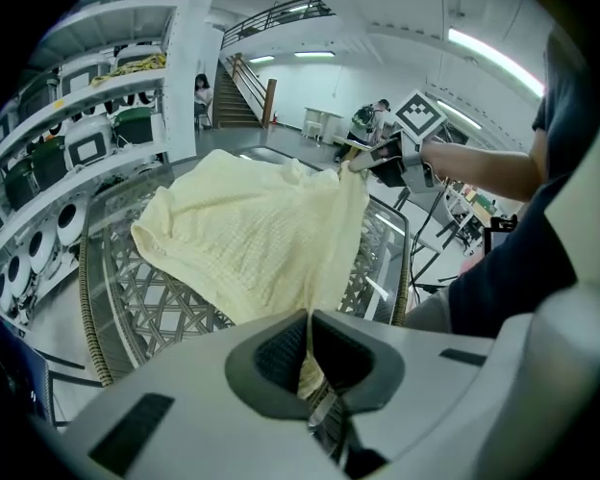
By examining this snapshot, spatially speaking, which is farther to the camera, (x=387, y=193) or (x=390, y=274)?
(x=387, y=193)

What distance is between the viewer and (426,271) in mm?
1263

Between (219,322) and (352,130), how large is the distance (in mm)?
3634

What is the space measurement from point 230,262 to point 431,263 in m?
1.339

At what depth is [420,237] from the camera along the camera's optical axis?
31.71 inches

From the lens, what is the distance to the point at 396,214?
380mm

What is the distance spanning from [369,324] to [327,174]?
351 millimetres

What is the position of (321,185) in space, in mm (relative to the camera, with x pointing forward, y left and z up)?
(330, -51, 131)

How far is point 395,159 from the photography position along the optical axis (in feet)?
0.675

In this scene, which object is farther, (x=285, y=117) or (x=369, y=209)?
(x=285, y=117)

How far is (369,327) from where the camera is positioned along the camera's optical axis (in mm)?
73

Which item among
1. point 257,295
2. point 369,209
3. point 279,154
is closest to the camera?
point 257,295

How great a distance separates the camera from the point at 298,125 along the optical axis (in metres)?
3.763

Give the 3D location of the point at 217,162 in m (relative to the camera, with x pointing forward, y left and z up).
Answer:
(0.323, 0.213, 0.201)

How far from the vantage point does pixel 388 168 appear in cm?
23.4

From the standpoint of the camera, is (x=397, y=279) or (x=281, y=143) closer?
(x=397, y=279)

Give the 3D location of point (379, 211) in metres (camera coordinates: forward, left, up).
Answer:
(0.371, -0.221, 0.081)

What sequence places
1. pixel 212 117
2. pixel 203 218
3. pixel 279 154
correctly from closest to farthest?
1. pixel 203 218
2. pixel 279 154
3. pixel 212 117

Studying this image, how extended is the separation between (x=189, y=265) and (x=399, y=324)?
0.869 feet

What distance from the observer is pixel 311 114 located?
3.114 meters

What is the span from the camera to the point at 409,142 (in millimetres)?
163

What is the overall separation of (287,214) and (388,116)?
4.019m

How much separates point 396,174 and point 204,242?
13.35 inches
